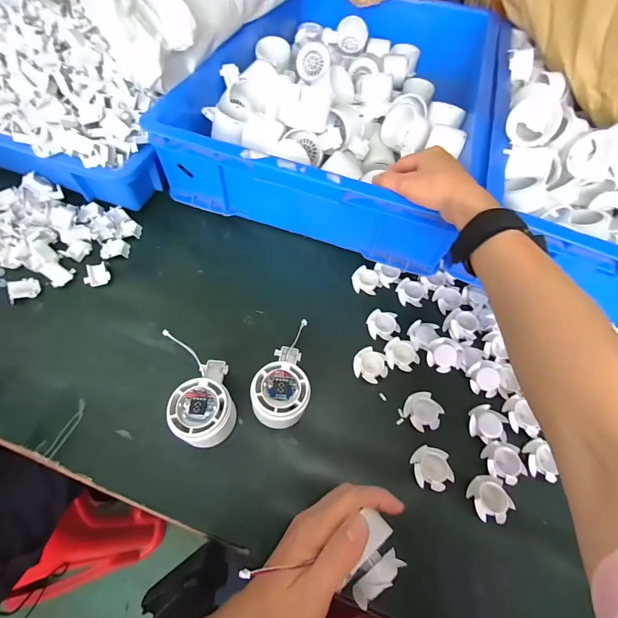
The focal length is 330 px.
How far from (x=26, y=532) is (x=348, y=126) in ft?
2.290

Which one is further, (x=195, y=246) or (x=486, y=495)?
(x=195, y=246)

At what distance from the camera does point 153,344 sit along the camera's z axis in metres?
0.389

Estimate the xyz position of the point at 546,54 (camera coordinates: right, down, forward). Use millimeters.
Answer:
(370, -397, 516)

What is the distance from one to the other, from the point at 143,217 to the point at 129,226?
0.087ft

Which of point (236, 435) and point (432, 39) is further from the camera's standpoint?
point (432, 39)

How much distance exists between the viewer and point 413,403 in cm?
36.9

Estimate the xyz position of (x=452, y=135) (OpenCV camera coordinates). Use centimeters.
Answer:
(20.2, -24.4, 46.6)

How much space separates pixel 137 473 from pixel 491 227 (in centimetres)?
39.9

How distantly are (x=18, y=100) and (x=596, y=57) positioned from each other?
72.9cm

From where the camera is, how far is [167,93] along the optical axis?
43.4 centimetres

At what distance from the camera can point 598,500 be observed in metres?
0.187

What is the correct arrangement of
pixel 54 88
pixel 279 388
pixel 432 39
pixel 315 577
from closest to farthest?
1. pixel 315 577
2. pixel 279 388
3. pixel 54 88
4. pixel 432 39

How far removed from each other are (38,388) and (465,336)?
48.7cm

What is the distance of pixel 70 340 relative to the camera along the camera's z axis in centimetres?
37.9

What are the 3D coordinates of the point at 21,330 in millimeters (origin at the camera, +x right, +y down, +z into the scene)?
(-328, 25, 379)

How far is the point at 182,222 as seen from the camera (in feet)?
1.596

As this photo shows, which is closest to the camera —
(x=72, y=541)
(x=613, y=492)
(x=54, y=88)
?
(x=613, y=492)

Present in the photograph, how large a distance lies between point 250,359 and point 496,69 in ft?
1.914

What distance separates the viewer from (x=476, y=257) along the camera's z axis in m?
0.293

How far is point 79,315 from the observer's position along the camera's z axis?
1.305 feet

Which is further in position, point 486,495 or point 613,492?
point 486,495

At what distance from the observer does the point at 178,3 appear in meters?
0.400
